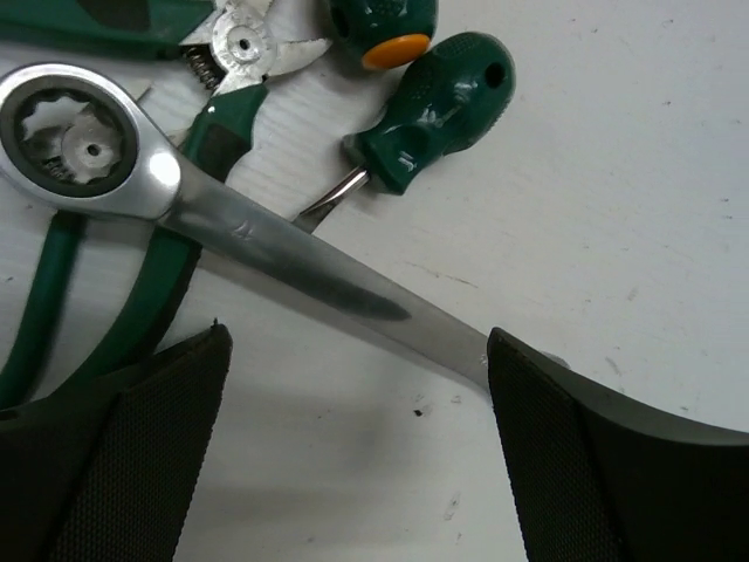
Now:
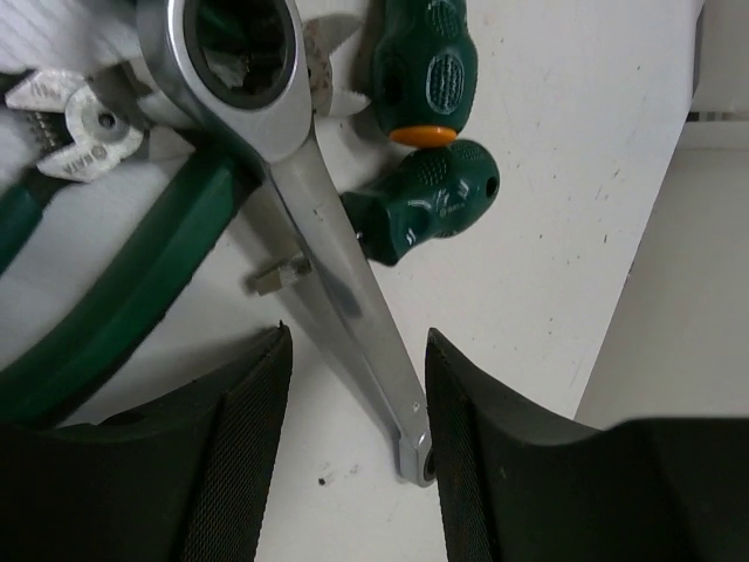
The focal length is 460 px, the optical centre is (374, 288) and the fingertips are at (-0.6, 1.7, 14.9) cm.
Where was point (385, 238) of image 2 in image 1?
[383, 170]
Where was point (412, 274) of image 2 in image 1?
[449, 193]
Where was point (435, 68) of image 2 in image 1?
out of view
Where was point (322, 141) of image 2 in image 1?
[304, 99]
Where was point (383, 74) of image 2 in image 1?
[330, 8]
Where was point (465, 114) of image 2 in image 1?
[426, 9]
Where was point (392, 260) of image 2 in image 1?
[399, 190]
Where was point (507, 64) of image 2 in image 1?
out of view
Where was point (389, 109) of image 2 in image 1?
[346, 41]
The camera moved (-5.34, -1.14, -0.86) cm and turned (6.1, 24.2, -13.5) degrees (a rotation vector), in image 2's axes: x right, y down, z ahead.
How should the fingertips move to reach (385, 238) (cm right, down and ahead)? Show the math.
Match in image 1: (383, 170)
Lens distortion: small
With the camera's turn undone = (383, 170) rotated by (-6.1, -24.2, 13.5) degrees = (206, 196)
Parallax in x = 206 - 385 = -179 px
Pixels from centre = 206 - 374 = -168 px
Depth = (focal length · move right - pixels from centre · move ahead) / parallax = (460 · (-5.34) - (-168) · (-0.86)) / (-179) = (-2456.4 - 144.48) / (-179) = -2600.88 / (-179) = 14.5 cm
Right of the camera = (x - centre x) · depth / focal length = (385 - 374) · 14.5 / 460 = 0.3 cm
Down from the camera = (y - centre y) · depth / focal length = (238 - 288) · 14.5 / 460 = -1.6 cm
Offset = (right, down, depth) - fingertips = (0.3, -1.6, 14.5) - (-0.6, 1.7, 14.9) = (0.9, -3.3, -0.4) cm
If I closed now, would that point be between the fingertips? no
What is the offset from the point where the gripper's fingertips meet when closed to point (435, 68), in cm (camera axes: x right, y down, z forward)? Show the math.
Match in image 1: out of view, so can't triangulate
Estimated depth ≈ 13.2 cm
Right of the camera = (x - centre x) · depth / focal length = (435 - 374) · 13.2 / 460 = 1.8 cm
Down from the camera = (y - centre y) · depth / focal length = (68 - 288) · 13.2 / 460 = -6.3 cm
Offset = (right, down, depth) - fingertips = (1.8, -6.3, 13.2) - (-0.6, 1.7, 14.9) = (2.4, -8.0, -1.7) cm
If I closed now, would that point be between the fingertips? no
